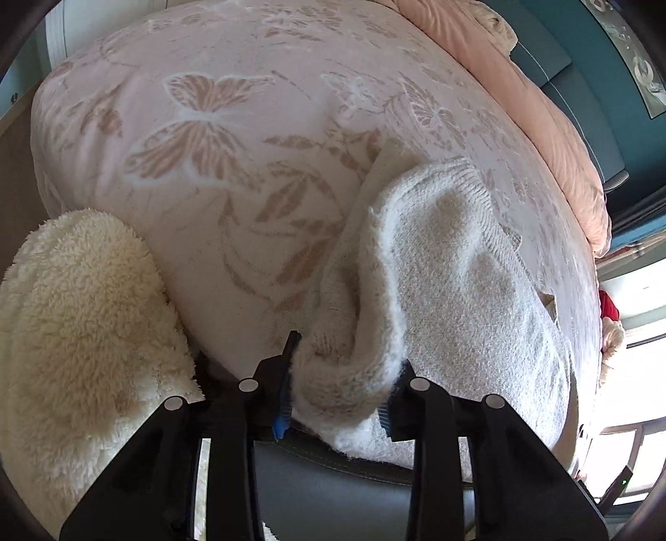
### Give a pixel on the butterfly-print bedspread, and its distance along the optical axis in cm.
(217,125), 13.8cm

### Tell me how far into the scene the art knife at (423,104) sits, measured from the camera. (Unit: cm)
no art knife in this image

